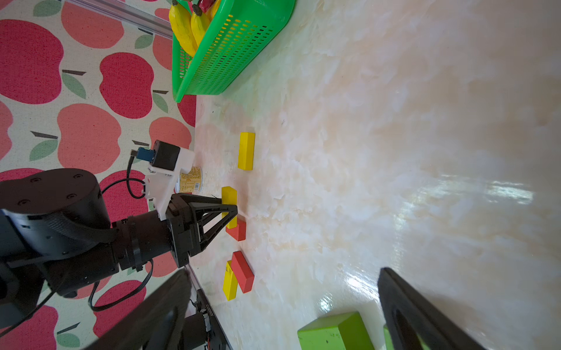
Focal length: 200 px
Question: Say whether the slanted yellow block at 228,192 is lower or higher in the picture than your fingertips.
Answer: higher

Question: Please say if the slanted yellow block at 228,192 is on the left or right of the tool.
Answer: left

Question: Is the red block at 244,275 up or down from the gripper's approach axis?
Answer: down

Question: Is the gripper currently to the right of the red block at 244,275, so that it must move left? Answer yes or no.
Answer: yes

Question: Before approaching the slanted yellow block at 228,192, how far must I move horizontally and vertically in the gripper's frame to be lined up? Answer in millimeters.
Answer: left 83 millimetres; down 78 millimetres

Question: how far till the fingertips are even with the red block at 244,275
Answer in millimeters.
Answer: approx. 156 millimetres

